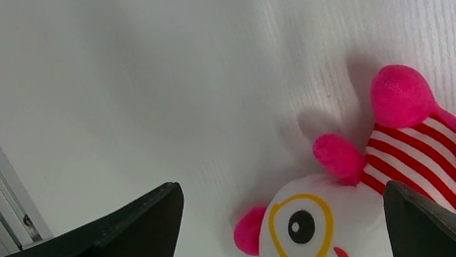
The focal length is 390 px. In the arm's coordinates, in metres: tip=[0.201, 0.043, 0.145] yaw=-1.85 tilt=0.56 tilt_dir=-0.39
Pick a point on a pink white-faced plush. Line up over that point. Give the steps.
Pink white-faced plush: at (319, 238)
Spot straight below the gripper: (271, 112)
Offset right in the picture ≈ 0.025 m
Offset up in the picture ≈ -0.062 m
Picture right, in the arm's axes = (cos(yaw), sin(yaw)) = (cos(-1.85), sin(-1.85)) = (-0.276, -0.961)
Picture up, in the arm's axes = (-sin(yaw), cos(yaw)) = (0.961, -0.276)
Move = offset right · picture right + offset up · picture up = 0.025 · (-0.276, -0.961) + (-0.062) · (0.961, -0.276) = (-0.066, -0.007) m
New position = tip + move = (0.201, 0.043) + (-0.066, -0.007) = (0.135, 0.036) m
Distance to move = √((-0.066)² + (-0.007)²) = 0.066 m
Lined up before the move (within 0.02 m)? 0.066 ≥ 0.02, so no
